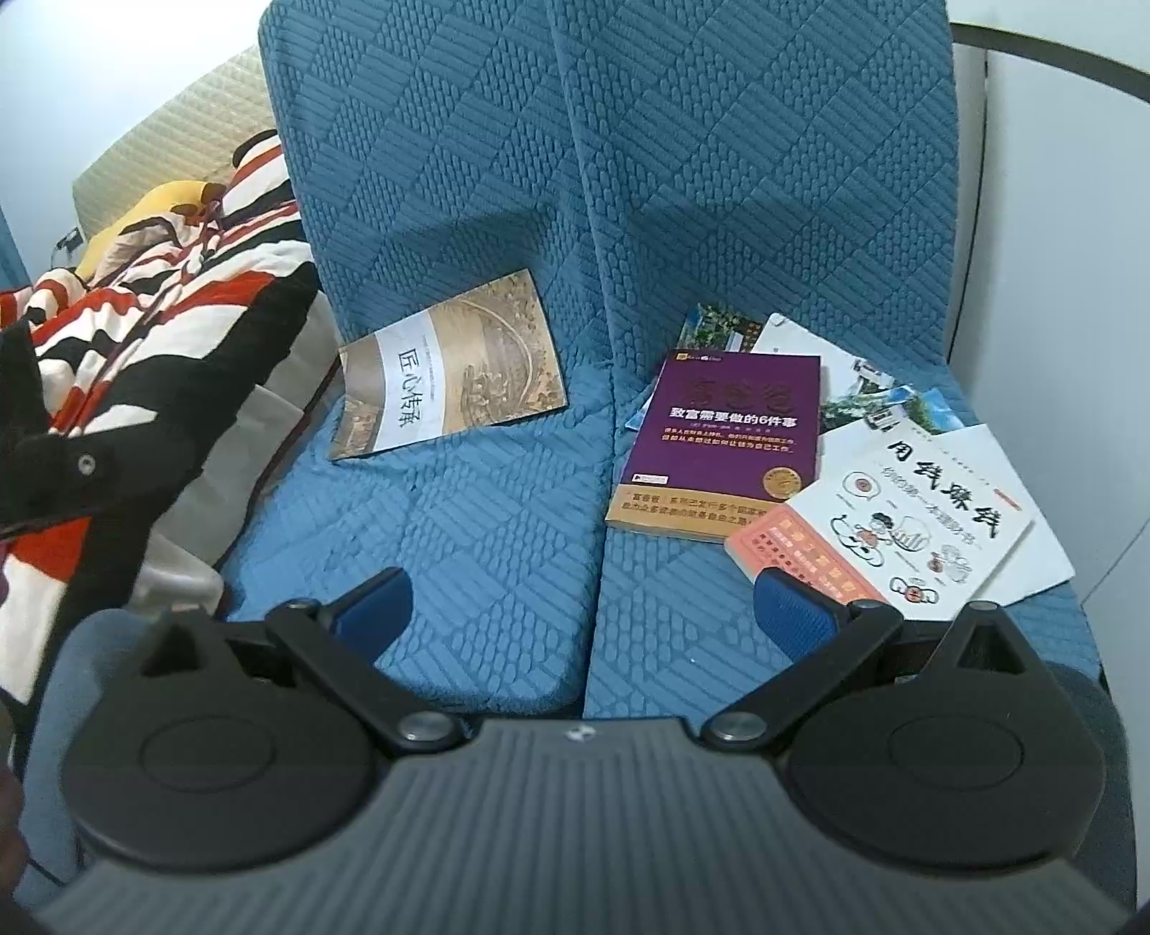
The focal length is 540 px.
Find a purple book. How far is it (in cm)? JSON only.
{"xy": [728, 436], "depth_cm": 43.2}
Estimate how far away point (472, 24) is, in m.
0.364
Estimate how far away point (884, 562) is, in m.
0.333
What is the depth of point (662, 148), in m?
0.381
